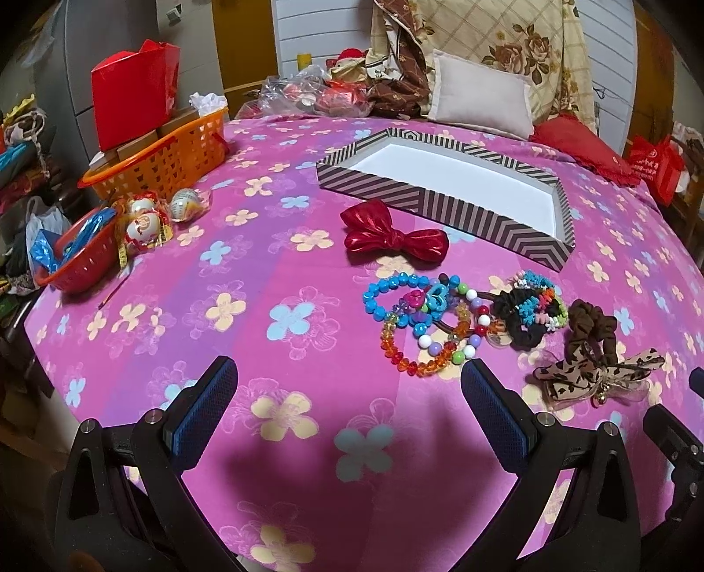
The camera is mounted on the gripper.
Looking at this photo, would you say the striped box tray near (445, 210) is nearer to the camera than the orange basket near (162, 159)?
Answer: yes
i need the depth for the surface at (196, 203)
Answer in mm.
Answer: 319 mm
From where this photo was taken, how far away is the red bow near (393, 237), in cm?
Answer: 24 cm
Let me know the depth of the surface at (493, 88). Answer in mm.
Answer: 691 mm
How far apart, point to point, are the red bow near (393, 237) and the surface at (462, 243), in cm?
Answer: 8 cm
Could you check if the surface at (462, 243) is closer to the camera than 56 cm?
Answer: yes
